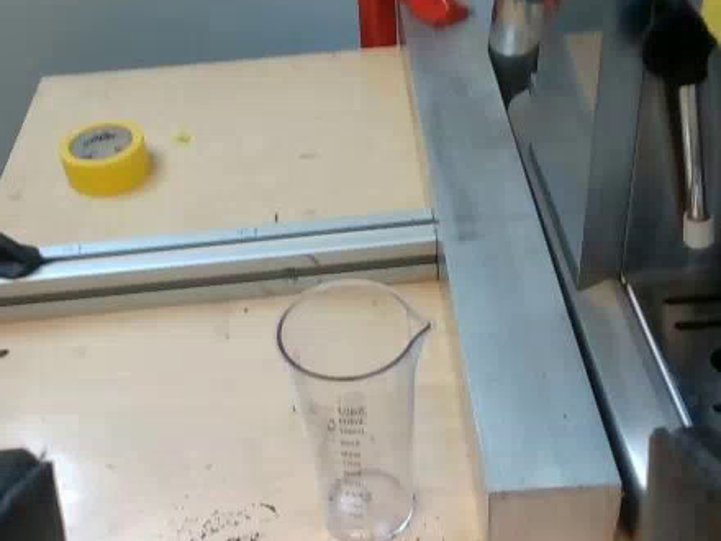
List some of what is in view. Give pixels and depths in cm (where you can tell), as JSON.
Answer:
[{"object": "clear measuring glass", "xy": [353, 407]}, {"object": "yellow tape roll", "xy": [105, 156], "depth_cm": 63.1}, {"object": "espresso machine", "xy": [643, 54], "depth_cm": 38.5}, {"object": "aluminium bar", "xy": [503, 284], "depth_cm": 47.3}]

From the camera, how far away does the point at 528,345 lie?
441 millimetres

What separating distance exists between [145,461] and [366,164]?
257 mm

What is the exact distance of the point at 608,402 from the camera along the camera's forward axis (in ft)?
1.346

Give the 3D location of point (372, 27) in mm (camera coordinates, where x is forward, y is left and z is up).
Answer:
(759, -9, 184)

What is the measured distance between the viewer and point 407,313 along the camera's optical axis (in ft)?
1.250

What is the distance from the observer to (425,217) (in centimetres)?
54.7

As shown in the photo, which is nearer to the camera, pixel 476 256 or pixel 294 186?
pixel 476 256

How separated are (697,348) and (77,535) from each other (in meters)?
0.281

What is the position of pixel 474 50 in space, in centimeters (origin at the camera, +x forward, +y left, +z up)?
(64.9, -7.3, 14.2)

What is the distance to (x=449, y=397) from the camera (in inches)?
19.10

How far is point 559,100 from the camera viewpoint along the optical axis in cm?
47.7

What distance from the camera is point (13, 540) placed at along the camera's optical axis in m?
0.102

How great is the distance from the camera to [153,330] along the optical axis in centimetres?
53.8

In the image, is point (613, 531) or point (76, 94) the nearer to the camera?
point (613, 531)

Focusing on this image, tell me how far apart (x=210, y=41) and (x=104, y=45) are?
0.098 meters

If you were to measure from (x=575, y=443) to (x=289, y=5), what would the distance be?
0.635 m

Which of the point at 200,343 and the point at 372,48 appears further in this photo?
the point at 372,48
